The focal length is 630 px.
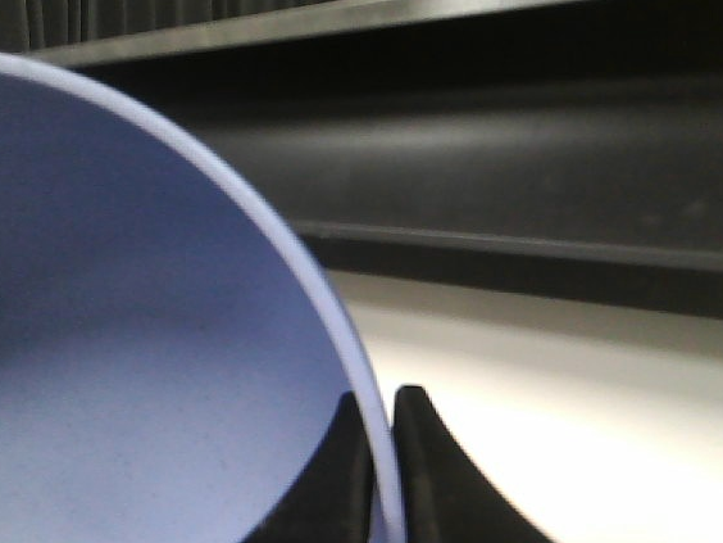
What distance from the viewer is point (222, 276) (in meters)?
0.14

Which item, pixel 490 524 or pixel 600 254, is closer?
pixel 490 524

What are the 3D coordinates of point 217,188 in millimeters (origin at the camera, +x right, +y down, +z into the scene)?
(-29, -17, 129)

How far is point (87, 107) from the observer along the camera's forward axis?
0.12 metres

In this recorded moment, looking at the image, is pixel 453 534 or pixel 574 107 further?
pixel 574 107

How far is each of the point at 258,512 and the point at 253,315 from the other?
0.152ft

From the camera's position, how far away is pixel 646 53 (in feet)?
0.92

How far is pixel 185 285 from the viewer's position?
14.7cm

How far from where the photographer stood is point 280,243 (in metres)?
0.10

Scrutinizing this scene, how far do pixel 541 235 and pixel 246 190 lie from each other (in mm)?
223

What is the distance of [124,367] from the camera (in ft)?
0.51

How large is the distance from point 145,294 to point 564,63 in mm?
236

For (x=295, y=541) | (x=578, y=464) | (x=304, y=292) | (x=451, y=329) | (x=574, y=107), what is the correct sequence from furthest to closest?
(x=451, y=329)
(x=578, y=464)
(x=574, y=107)
(x=304, y=292)
(x=295, y=541)

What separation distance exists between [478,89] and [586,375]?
163 mm

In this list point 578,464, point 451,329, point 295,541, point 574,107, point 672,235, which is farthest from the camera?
point 451,329

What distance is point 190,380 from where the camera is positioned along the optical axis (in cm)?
15.1

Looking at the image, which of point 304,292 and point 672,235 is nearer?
point 304,292

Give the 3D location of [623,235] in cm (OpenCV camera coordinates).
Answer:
(11.8, -1.6, 27.9)

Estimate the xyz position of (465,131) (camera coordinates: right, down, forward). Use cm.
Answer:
(5.6, -7.5, 33.5)

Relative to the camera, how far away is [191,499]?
0.500 ft

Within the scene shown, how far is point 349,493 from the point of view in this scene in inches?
3.11

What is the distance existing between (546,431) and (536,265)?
0.10m

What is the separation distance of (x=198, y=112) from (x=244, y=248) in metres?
0.34
